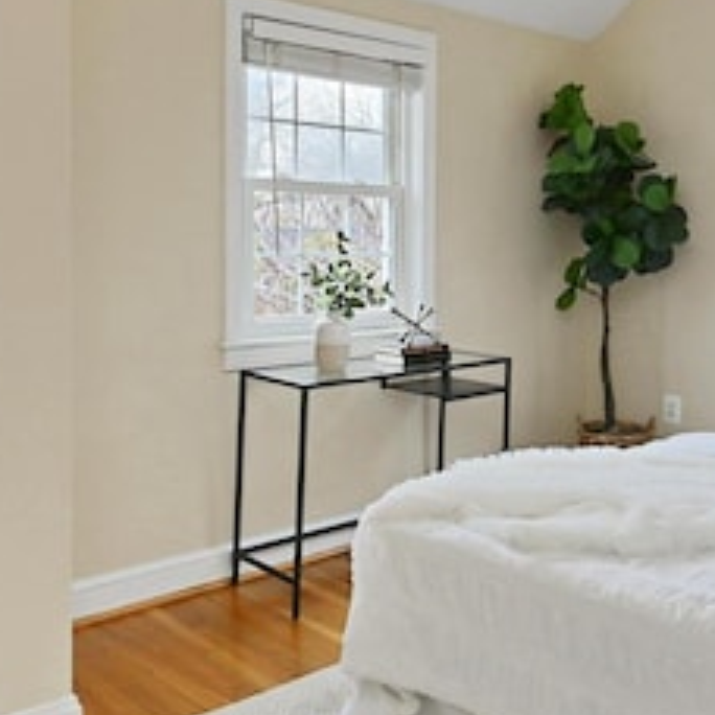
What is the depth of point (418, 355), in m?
3.717
